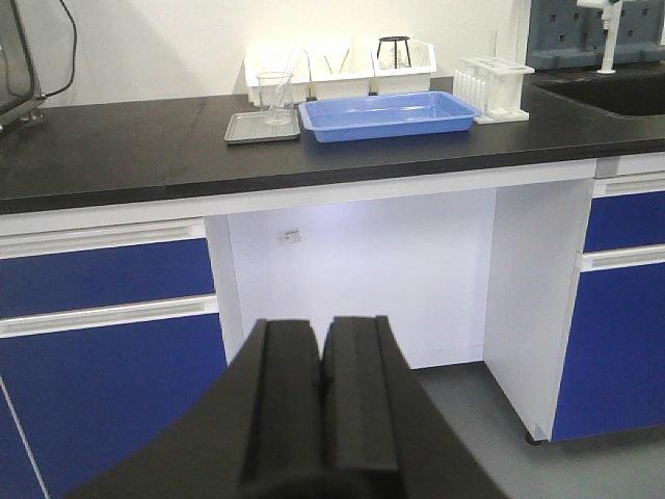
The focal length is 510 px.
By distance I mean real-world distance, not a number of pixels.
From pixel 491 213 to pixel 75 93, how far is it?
115.3 cm

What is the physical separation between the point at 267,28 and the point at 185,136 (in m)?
0.529

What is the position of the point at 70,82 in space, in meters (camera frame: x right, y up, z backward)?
(-0.673, 0.393, -1.379)

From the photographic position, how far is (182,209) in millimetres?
796

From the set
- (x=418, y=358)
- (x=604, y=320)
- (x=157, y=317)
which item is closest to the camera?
(x=157, y=317)

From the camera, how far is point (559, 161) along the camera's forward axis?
830 millimetres

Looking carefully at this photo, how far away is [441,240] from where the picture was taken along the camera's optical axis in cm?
129.7

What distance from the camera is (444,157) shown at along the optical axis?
81.3 centimetres

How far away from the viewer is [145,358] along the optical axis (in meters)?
0.904

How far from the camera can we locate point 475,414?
1316 millimetres

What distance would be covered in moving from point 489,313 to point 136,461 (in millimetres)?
1414

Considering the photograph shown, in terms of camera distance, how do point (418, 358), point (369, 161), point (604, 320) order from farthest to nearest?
point (418, 358)
point (604, 320)
point (369, 161)

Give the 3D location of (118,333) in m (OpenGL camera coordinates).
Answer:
(-0.345, -0.178, -0.879)

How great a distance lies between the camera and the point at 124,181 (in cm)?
80.1

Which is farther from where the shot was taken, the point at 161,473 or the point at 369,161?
the point at 369,161

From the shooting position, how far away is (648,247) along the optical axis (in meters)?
0.940

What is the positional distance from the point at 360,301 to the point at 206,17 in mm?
858

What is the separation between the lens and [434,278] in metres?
1.340

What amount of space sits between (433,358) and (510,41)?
93.6cm

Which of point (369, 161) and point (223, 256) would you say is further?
point (223, 256)

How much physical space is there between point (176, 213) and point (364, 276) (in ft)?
2.062

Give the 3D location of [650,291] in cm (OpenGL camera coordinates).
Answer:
(63.1, -12.0, -98.5)

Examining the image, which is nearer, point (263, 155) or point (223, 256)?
point (263, 155)
